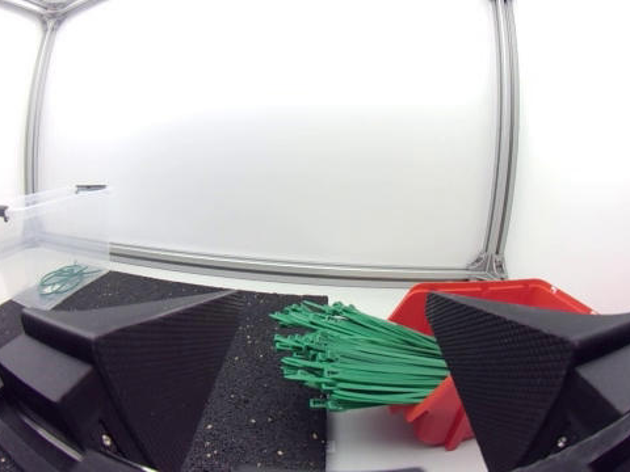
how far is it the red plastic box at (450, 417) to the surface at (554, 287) 8.8 inches.
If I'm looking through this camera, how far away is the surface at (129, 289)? 18.9 inches.
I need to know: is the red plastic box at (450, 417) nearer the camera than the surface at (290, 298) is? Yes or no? Yes.
